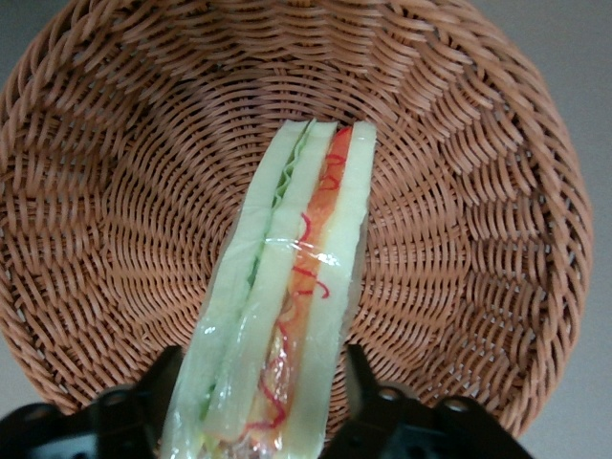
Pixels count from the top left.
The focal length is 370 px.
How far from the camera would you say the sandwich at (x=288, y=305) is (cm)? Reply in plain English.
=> The sandwich at (x=288, y=305) lies at roughly 13.2 cm from the camera.
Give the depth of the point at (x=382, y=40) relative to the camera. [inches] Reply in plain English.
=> The point at (x=382, y=40) lies at roughly 6.6 in from the camera.
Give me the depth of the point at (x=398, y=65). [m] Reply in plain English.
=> From the lens, the point at (x=398, y=65) is about 0.172 m away.
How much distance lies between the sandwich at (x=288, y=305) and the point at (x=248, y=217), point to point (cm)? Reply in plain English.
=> distance from the sandwich at (x=288, y=305) to the point at (x=248, y=217) is roughly 4.5 cm
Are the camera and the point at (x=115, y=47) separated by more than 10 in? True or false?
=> False
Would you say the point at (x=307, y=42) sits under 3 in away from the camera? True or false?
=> False
